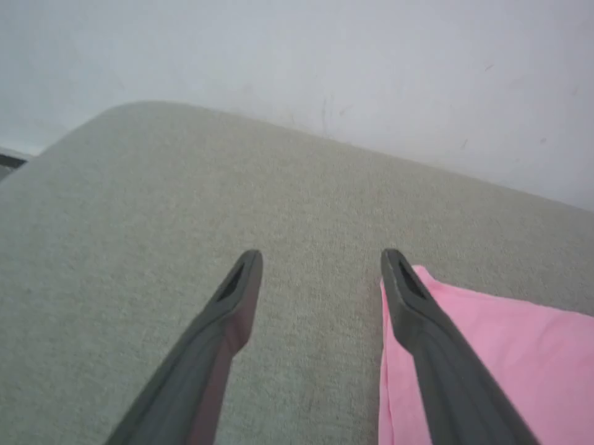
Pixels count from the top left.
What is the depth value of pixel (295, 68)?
20.2 in.
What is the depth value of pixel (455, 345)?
2.5 in.
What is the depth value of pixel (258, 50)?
20.0 in.
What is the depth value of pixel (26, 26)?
23.0 in.
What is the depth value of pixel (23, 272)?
9.7 in.
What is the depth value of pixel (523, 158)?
20.1 in.
